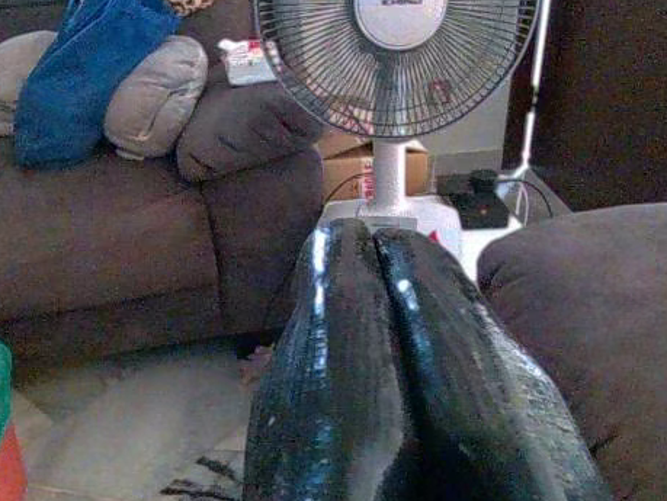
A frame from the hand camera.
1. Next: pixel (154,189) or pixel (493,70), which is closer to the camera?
pixel (493,70)
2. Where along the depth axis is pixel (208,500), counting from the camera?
991 millimetres
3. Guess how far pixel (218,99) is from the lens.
1077 millimetres
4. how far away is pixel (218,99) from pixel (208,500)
711 millimetres
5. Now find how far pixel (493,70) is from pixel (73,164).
792 millimetres
